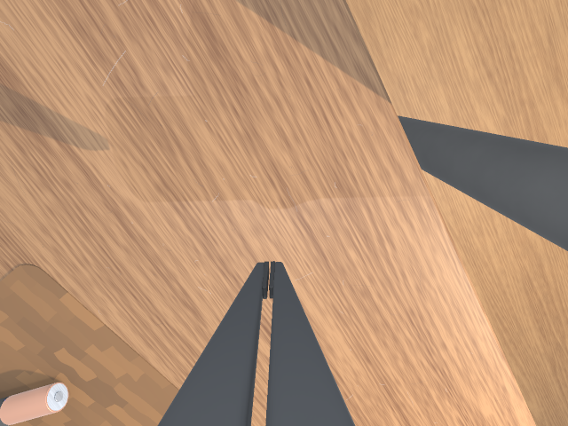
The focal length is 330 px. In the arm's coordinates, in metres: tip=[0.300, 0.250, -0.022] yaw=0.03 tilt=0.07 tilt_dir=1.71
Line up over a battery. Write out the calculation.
Battery: at (33, 404)
Spot straight below the gripper: (274, 223)
Gap right in the picture ≈ -0.184 m
Gap up in the picture ≈ -0.134 m
Picture right, in the arm's axes = (cos(yaw), sin(yaw)) = (cos(0.03), sin(0.03)) = (1.000, 0.030)
Picture up, in the arm's axes = (-sin(yaw), cos(yaw)) = (-0.030, 1.000)
Move = gap right × picture right + gap up × picture up = -0.184 × (1.000, 0.030) + (-0.134) × (-0.030, 1.000) = (-0.180, -0.140) m
Goal = tip + move = (0.300, 0.250) + (-0.180, -0.140) = (0.120, 0.110) m
Distance to move = √((-0.180)² + (-0.140)²) = 0.228 m
Lined up before the move (within 0.02 m)? 0.228 ≥ 0.02, so no
